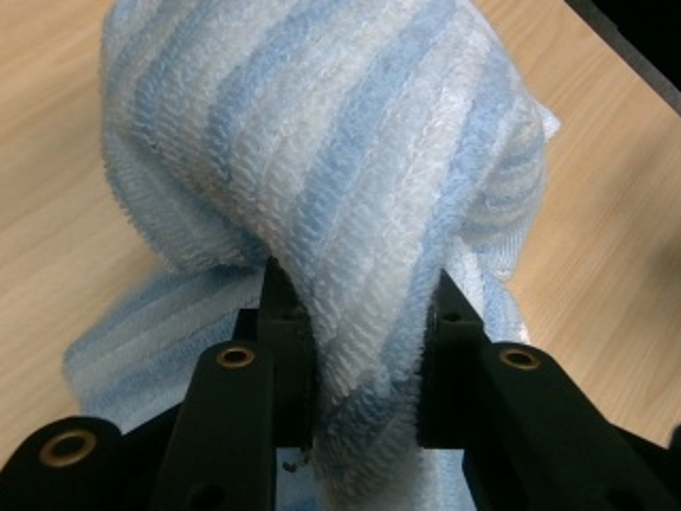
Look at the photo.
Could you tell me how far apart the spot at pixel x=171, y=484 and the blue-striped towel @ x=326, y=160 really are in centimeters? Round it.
Approx. 6 centimetres
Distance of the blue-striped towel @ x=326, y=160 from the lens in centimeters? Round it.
Approx. 8 centimetres
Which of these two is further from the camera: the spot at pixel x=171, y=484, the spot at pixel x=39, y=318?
The spot at pixel x=39, y=318
